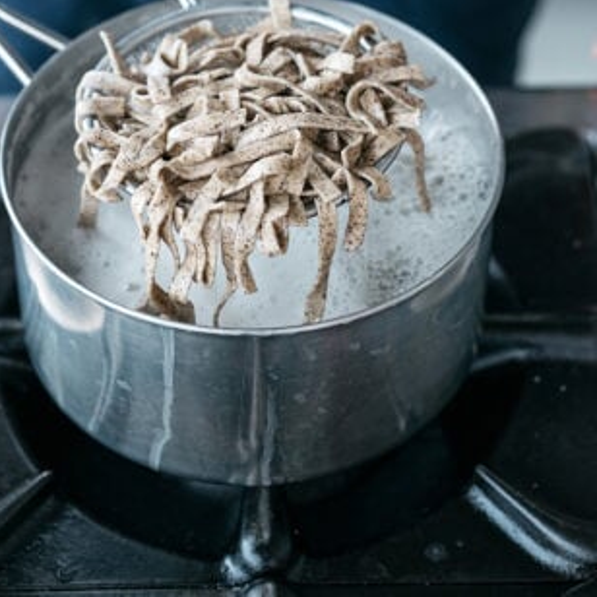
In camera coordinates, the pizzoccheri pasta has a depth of 89.0 cm.
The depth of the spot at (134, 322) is 85.5 cm.
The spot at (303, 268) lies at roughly 92.7 cm from the camera.
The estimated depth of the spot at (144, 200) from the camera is 88.5 cm.
